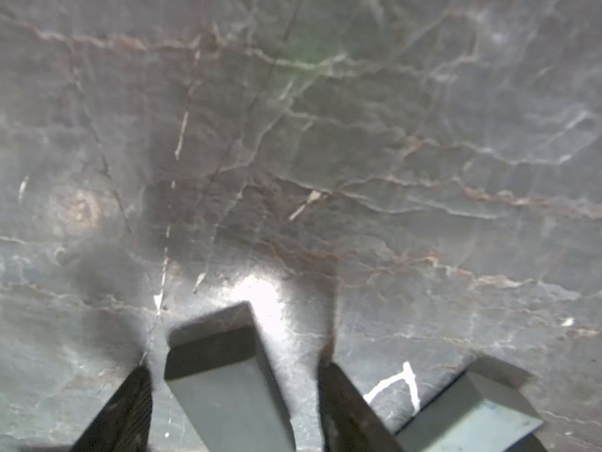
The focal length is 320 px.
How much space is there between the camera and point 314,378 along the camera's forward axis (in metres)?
0.102

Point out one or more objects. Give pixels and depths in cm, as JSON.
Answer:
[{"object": "dark grey eraser", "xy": [226, 399], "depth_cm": 8.5}]

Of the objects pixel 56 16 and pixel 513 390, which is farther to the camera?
pixel 513 390

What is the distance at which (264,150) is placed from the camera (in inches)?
2.55

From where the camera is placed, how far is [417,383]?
113mm

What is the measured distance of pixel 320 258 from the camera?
8.1cm

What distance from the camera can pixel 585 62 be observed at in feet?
0.235

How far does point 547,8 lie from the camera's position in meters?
0.065

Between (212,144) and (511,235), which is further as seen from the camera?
(511,235)

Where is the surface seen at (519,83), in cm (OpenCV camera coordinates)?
(4.1, -2.6, 7.1)

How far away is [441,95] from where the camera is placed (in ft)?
0.223

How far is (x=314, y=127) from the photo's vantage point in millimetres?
65

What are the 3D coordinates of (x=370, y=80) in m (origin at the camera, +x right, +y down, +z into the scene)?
(0.012, -0.026, 0.063)

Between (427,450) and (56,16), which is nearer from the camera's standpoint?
(56,16)

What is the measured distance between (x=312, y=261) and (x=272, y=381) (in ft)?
0.122

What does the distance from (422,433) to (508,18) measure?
0.109 m

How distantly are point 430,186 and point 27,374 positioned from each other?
114 mm

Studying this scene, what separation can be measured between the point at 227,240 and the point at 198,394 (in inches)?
1.55
